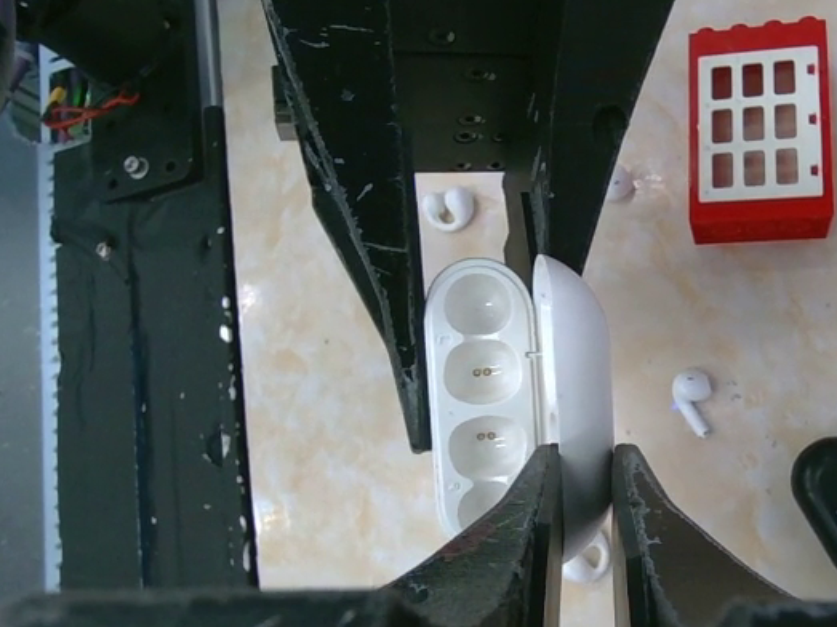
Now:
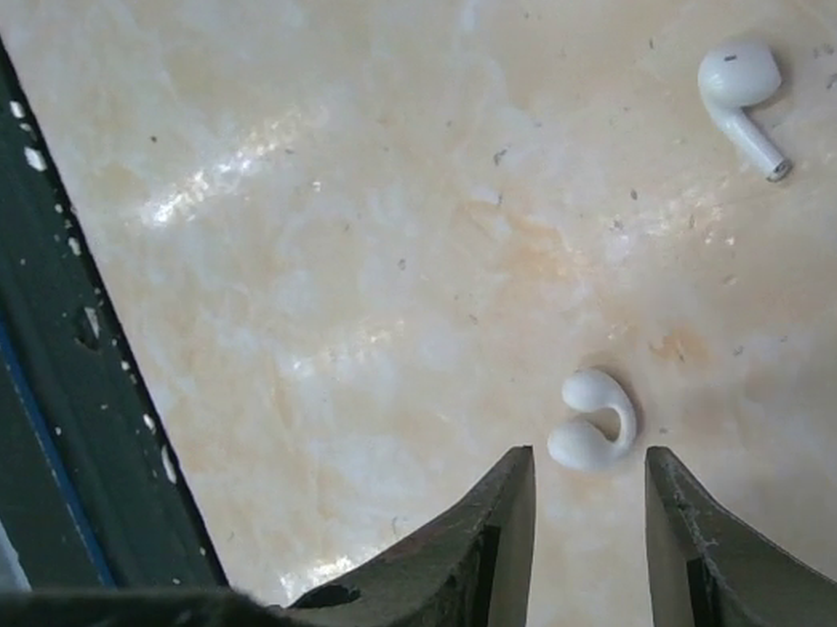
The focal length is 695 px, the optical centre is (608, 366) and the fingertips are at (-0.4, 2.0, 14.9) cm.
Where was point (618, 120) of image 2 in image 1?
[627, 394]
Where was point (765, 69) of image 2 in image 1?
[705, 386]
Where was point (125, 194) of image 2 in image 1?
[289, 368]
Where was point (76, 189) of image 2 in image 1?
[250, 358]
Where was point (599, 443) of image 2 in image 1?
[587, 568]
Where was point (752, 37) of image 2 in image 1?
[700, 370]
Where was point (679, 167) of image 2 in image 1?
[655, 422]
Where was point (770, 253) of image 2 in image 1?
[698, 474]
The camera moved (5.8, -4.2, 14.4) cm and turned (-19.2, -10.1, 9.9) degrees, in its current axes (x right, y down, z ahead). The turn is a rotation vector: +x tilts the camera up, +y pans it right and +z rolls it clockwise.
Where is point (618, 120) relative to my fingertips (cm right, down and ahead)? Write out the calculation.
In image 1: (627, 394)
Lens distortion: small
Corrected for the turn = (627, 394) rotated by (19.2, 10.1, -9.9) degrees = (739, 138)
Shift in x = 739 - 618 = 121 px
Pixels from centre = 739 - 608 = 131 px
Depth = (focal length × move right - pixels from centre × move ahead) / shift = (695 × 5.8 - 131 × 14.4) / 121 = (4031 - 1886.4) / 121 = 2144.6 / 121 = 17.7 cm
Right of the camera = (x - centre x) × depth / focal length = (618 - 608) × 17.7 / 695 = 0.3 cm
Down from the camera = (y - centre y) × depth / focal length = (120 - 366) × 17.7 / 695 = -6.3 cm
Offset = (right, down, depth) - fingertips = (0.3, -6.3, 17.7) - (-0.4, 2.0, 14.9) = (0.7, -8.3, 2.8) cm
Between the fingers? no
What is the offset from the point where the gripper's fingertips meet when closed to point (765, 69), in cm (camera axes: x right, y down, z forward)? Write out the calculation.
In image 1: (705, 386)
Lens distortion: small
Corrected for the turn = (705, 386) rotated by (19.2, 10.1, -9.9) degrees = (825, 112)
Shift in x = 825 - 765 = 60 px
Pixels from centre = 825 - 608 = 217 px
Depth = (focal length × move right - pixels from centre × move ahead) / shift = (695 × 5.8 - 217 × 14.4) / 60 = (4031 - 3124.8) / 60 = 906.2 / 60 = 15.1 cm
Right of the camera = (x - centre x) × depth / focal length = (765 - 608) × 15.1 / 695 = 3.4 cm
Down from the camera = (y - centre y) × depth / focal length = (69 - 366) × 15.1 / 695 = -6.5 cm
Offset = (right, down, depth) - fingertips = (3.4, -6.5, 15.1) - (-0.4, 2.0, 14.9) = (3.8, -8.5, 0.2) cm
Between the fingers? no
